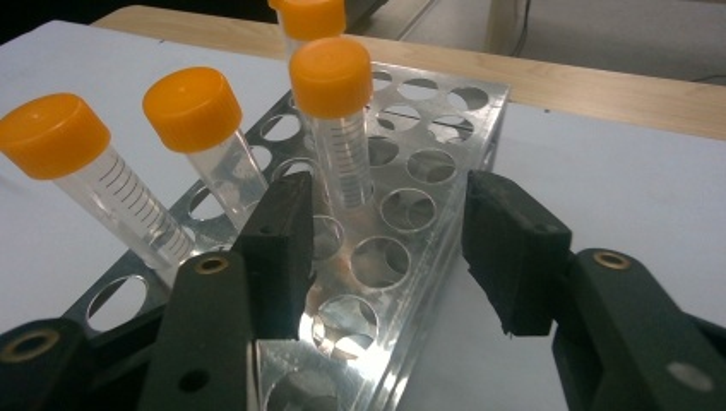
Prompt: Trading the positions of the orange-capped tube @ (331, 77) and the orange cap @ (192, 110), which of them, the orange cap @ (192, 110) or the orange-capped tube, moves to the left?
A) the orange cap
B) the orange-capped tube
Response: B) the orange-capped tube

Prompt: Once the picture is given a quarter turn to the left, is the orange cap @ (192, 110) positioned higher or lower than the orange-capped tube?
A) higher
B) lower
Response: B) lower

